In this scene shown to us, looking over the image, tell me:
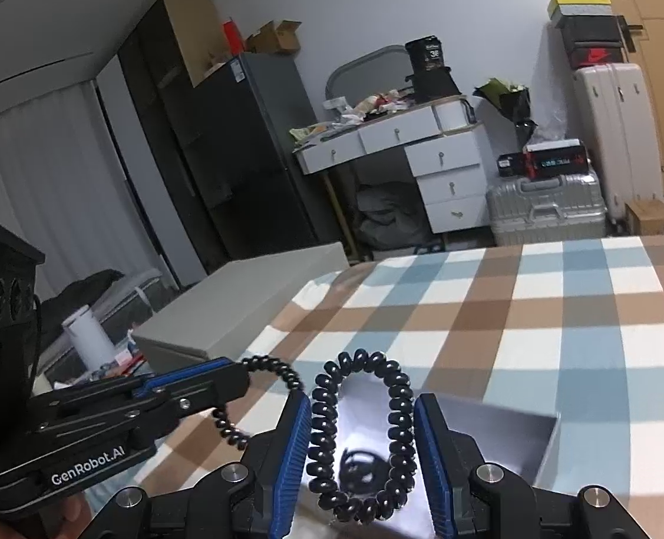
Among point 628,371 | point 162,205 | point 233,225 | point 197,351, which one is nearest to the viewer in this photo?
point 628,371

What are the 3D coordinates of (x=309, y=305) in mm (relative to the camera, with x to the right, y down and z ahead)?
(-37, 59, 602)

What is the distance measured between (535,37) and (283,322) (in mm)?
1911

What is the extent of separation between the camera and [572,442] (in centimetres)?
19.3

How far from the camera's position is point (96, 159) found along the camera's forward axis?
2.795m

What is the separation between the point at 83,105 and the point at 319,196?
2.639 metres

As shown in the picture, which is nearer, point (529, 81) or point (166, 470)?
point (166, 470)

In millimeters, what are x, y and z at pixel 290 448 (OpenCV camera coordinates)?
(-12, 48, 90)

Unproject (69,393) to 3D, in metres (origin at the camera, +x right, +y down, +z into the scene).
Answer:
(-0.152, 0.065, 0.158)

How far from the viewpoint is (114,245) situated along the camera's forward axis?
2936 millimetres

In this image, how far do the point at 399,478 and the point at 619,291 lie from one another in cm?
37.2

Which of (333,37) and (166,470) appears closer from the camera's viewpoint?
(166,470)

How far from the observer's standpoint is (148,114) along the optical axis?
245.3 centimetres

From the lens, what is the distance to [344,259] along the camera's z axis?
72.3 cm

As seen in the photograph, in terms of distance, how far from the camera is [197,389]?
0.511 feet

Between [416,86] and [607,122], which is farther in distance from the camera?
[416,86]

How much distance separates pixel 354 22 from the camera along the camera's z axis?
1832 mm

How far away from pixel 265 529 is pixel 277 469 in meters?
0.018

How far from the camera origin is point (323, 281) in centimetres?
65.2

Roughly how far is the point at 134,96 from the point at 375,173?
2.108 meters

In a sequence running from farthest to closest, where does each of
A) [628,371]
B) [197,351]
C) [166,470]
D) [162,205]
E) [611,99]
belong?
1. [162,205]
2. [611,99]
3. [197,351]
4. [166,470]
5. [628,371]

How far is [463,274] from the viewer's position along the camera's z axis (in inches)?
19.80

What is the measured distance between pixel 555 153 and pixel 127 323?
6.403 feet
